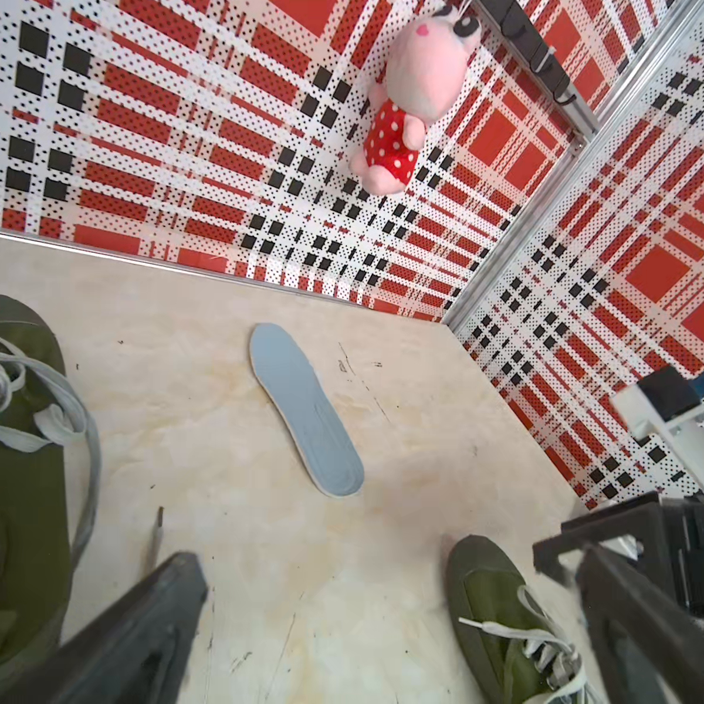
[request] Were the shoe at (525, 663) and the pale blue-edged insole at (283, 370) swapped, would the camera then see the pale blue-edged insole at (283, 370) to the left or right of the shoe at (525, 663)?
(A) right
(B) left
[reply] A
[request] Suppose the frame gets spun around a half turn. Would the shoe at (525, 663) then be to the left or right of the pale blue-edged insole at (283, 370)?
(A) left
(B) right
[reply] A
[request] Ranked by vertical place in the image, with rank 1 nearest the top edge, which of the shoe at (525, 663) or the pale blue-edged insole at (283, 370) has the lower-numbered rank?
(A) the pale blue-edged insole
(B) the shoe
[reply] A
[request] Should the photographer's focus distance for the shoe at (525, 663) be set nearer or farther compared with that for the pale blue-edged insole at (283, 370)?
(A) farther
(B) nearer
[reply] B
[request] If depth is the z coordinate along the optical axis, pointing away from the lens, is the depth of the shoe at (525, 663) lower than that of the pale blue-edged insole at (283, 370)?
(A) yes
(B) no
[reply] A
